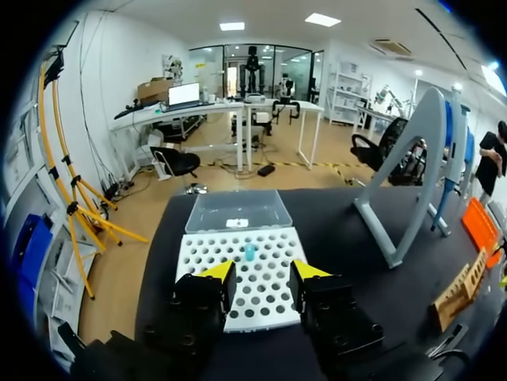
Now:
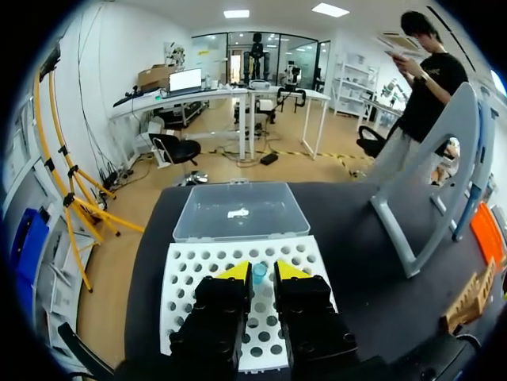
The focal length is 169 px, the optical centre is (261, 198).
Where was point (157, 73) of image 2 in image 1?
[156, 86]
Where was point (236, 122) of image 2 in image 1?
[233, 135]
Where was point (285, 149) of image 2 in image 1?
[282, 160]
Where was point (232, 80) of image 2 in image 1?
[229, 93]
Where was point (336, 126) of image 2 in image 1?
[331, 136]
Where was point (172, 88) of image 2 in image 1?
[171, 102]
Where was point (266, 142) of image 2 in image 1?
[263, 154]
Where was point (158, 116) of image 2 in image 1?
[158, 129]
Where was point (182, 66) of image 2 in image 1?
[180, 79]
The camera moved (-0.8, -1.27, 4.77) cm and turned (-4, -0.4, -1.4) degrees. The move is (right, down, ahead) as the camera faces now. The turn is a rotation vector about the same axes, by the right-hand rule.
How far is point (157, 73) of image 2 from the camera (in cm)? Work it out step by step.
Match in image 1: (156, 86)
Lens distortion: too large to triangulate
Depth by eye ≈ 169.2 cm
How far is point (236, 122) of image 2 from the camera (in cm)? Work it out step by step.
Match in image 1: (233, 135)
Lens distortion: too large to triangulate
Depth by eye ≈ 256.4 cm
